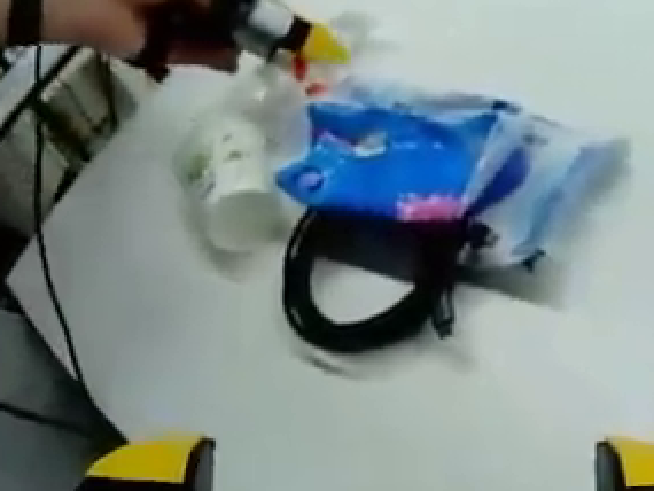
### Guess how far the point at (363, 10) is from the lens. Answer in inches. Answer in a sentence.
From the lens, the point at (363, 10) is about 20.5 inches away.

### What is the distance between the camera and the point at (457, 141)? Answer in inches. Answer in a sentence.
The estimated depth of the point at (457, 141) from the camera is 10.3 inches.

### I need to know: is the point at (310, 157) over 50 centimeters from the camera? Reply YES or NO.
NO

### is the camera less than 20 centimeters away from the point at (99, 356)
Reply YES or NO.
NO

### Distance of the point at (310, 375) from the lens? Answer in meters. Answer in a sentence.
The depth of the point at (310, 375) is 0.265 meters.

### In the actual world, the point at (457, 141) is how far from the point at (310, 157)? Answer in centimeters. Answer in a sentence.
The estimated distance from the point at (310, 157) to the point at (457, 141) is 9.4 centimeters.

